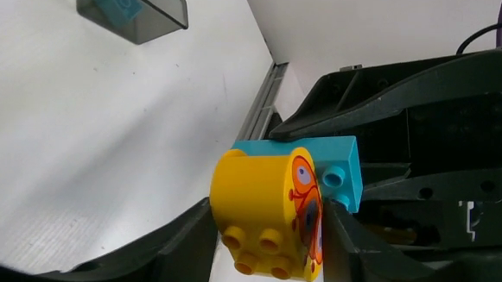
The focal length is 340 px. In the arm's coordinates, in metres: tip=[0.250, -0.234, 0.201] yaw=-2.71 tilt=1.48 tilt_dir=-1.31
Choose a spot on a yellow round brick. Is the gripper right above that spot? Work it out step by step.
Yellow round brick: pixel (263, 214)
Going straight down, the gripper lands at: (18, 252)
Gap right in the picture ≈ -0.018 m, after correcting for the viewing angle (in raw pixels, the point is right of the landing spot)
Gap up in the picture ≈ -0.011 m, after correcting for the viewing angle (in raw pixels, the point is above the landing spot)
Picture right, in the arm's axes = (cos(yaw), sin(yaw)) = (cos(-2.71), sin(-2.71)) = (-0.908, -0.418)
Picture up, in the arm's axes = (-sin(yaw), cos(yaw)) = (0.418, -0.908)
Move = gap right × picture right + gap up × picture up = -0.018 × (-0.908, -0.418) + (-0.011) × (0.418, -0.908) = (0.012, 0.018) m
Goal = tip + move = (0.250, -0.234) + (0.012, 0.018) = (0.262, -0.216) m
Distance to move = √(0.012² + 0.018²) = 0.022 m
Lined up (within 0.02 m)? 0.022 ≥ 0.02, so no
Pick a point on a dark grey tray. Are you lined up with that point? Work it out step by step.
Dark grey tray: pixel (168, 11)
Going straight down, the gripper lands at: (18, 252)
Gap right in the picture ≈ 0.027 m
Gap up in the picture ≈ 0.244 m
Picture right, in the arm's axes = (cos(yaw), sin(yaw)) = (cos(-2.71), sin(-2.71)) = (-0.908, -0.418)
Picture up, in the arm's axes = (-sin(yaw), cos(yaw)) = (0.418, -0.908)
Move = gap right × picture right + gap up × picture up = 0.027 × (-0.908, -0.418) + 0.244 × (0.418, -0.908) = (0.077, -0.233) m
Goal = tip + move = (0.250, -0.234) + (0.077, -0.233) = (0.327, -0.467) m
Distance to move = √(0.077² + (-0.233)²) = 0.245 m
Lined up (within 0.02 m)? 0.245 ≥ 0.02, so no
